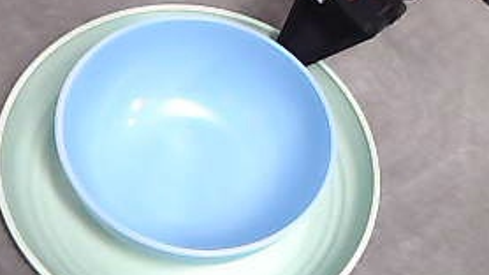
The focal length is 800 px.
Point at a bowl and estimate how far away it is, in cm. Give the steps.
Position in the image: (192, 127)
Endpoints: (55, 135), (331, 135)
Apparent size = 331 - 55 = 276 px
Physical size ≈ 14.3 cm
Depth = focal length × physical size / apparent size = 800 × 14.3 / 276 = 41.4 cm
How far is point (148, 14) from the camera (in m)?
0.48
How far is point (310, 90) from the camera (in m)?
0.44
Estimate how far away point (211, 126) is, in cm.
44.9
